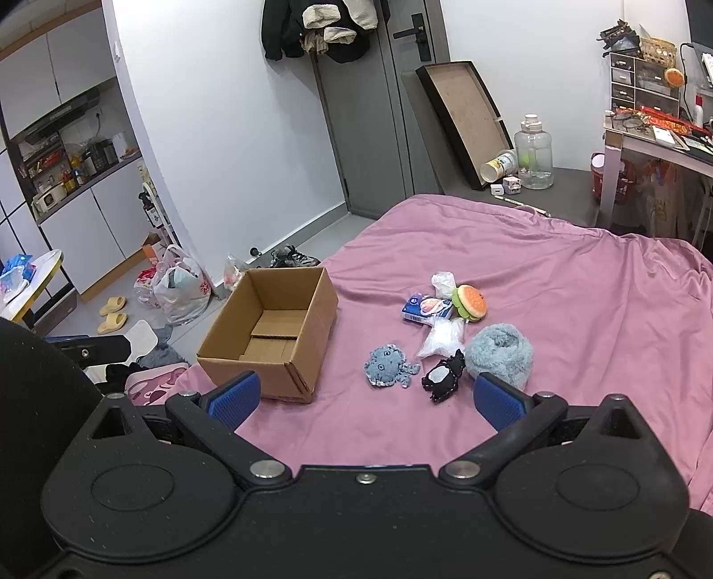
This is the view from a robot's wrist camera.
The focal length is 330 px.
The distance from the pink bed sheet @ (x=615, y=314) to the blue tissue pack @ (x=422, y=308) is 12 inches.
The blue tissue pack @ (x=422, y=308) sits 21 inches from the camera.
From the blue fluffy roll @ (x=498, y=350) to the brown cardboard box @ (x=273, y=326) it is 15 inches.
